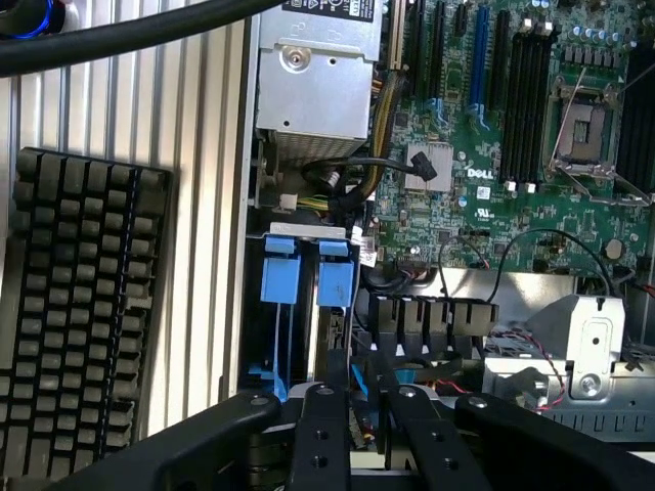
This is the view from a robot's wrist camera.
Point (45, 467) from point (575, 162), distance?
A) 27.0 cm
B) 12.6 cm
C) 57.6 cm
C) 57.6 cm

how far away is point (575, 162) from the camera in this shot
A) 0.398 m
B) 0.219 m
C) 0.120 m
A) 0.398 m

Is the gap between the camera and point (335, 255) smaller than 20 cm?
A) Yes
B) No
B) No

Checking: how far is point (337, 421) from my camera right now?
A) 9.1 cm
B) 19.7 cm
A) 9.1 cm

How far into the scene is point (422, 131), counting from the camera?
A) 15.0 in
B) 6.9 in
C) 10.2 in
A) 15.0 in

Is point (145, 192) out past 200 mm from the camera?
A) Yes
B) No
A) Yes

